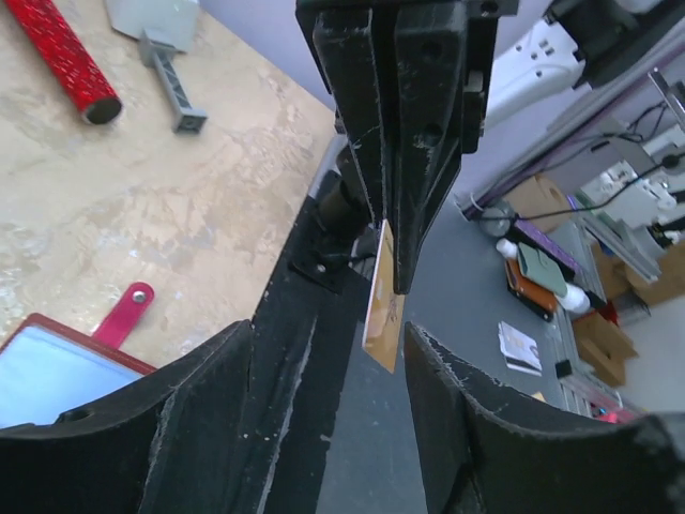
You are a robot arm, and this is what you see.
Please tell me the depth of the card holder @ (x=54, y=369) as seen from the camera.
0.281 m from the camera.

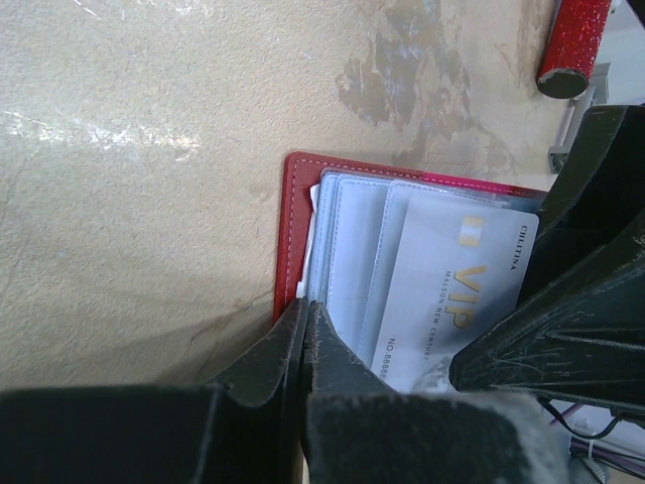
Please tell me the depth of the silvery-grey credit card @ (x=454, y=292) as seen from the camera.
0.155 m from the camera.

